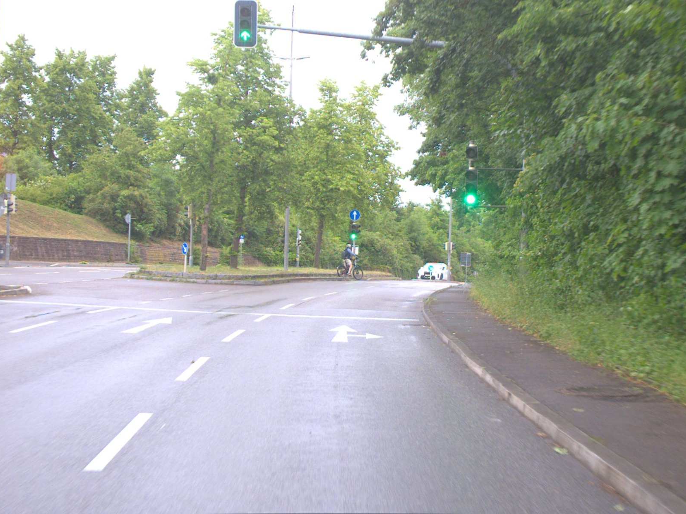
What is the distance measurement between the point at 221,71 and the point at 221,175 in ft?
12.9

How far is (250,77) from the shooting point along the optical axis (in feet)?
201

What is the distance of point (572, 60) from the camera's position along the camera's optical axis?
59.6ft

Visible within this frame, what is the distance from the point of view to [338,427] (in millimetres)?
12004

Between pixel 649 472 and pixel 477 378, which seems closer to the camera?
pixel 649 472

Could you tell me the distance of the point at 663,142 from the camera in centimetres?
1624

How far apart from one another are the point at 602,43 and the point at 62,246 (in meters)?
63.1

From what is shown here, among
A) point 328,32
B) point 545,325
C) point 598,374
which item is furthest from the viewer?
point 328,32

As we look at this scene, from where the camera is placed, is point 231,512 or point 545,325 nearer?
point 231,512

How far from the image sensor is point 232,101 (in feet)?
183

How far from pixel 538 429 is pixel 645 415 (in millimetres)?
926

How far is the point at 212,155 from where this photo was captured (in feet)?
180

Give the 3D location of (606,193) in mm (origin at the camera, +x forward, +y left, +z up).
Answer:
(22751, -4073, 975)

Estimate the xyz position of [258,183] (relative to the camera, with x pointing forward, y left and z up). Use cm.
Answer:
(6191, 355, 307)

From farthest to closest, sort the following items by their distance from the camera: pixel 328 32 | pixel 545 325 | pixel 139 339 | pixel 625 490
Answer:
1. pixel 328 32
2. pixel 545 325
3. pixel 139 339
4. pixel 625 490

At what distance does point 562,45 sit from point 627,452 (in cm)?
850

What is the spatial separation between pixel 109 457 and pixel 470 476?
245cm

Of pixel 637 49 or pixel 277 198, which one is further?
pixel 277 198

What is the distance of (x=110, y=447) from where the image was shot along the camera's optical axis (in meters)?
10.6

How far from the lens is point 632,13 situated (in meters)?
17.5

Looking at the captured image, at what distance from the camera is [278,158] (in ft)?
199

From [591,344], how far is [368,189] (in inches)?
2438

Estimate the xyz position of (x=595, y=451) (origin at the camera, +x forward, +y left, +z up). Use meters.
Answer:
(10.07, -1.72, -1.32)
